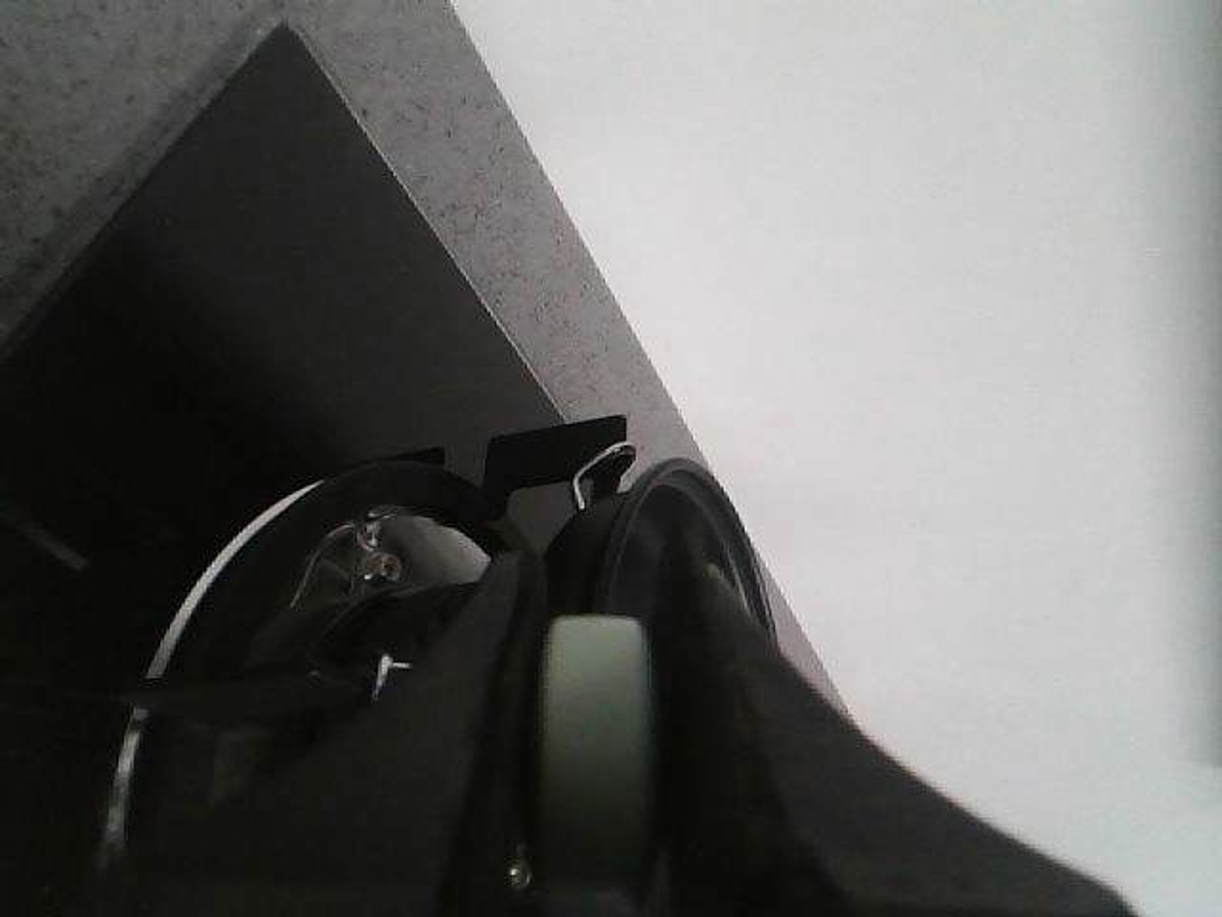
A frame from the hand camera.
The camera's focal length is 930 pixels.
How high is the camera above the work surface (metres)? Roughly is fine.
0.18 m

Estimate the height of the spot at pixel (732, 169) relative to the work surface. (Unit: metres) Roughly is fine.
0.08 m

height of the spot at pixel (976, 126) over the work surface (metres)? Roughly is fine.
0.18 m

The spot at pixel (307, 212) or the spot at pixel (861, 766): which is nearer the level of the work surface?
the spot at pixel (307, 212)

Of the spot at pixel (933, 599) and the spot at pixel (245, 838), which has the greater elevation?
the spot at pixel (245, 838)

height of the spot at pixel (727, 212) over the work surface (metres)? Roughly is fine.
0.07 m

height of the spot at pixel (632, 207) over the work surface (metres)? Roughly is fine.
0.03 m

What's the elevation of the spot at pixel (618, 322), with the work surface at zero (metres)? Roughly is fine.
0.00 m

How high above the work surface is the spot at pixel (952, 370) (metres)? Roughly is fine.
0.14 m

